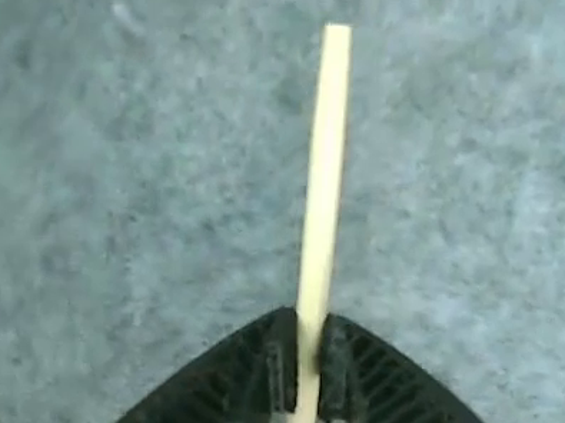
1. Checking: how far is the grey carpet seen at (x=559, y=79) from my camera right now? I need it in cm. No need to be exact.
11 cm
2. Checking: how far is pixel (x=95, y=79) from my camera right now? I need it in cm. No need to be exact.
12 cm
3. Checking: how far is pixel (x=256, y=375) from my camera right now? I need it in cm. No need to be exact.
11 cm
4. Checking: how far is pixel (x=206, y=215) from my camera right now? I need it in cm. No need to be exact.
13 cm
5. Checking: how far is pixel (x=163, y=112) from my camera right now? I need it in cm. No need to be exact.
12 cm
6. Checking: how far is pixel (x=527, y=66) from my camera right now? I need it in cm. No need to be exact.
11 cm
